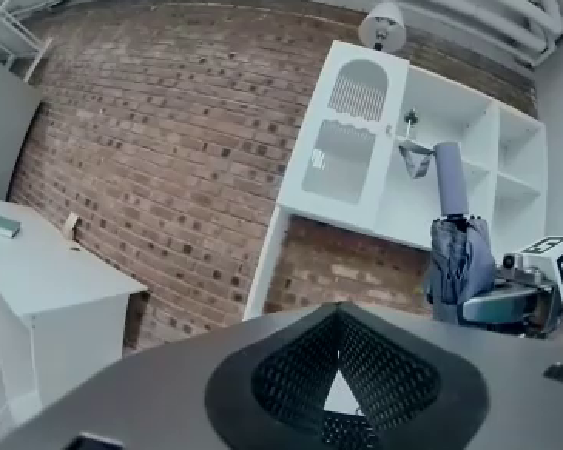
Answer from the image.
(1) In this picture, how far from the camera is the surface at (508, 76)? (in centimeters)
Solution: Depth: 83.7 cm.
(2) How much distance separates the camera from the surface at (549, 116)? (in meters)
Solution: 0.703 m, roughly.
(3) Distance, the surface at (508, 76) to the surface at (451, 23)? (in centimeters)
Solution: Approximately 53.8 cm.
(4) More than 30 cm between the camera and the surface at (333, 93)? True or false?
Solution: True.
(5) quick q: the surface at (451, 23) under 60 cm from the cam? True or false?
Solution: False.
